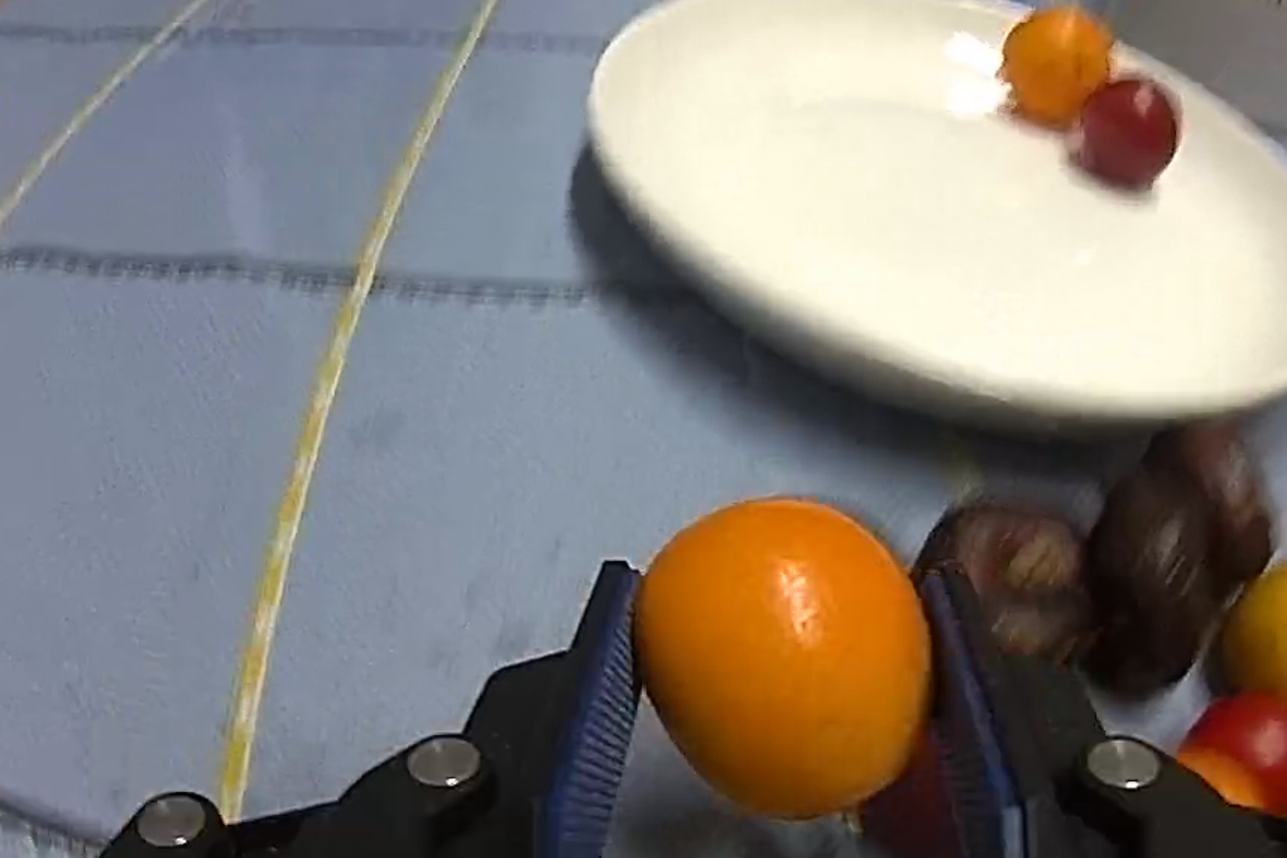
From the viewpoint of this photo, the orange fruit near <780, 630> is 98 millimeters away.
The true width of the orange fruit near <780, 630> is 34 millimeters.
The white plate sits 317 millimeters from the camera.
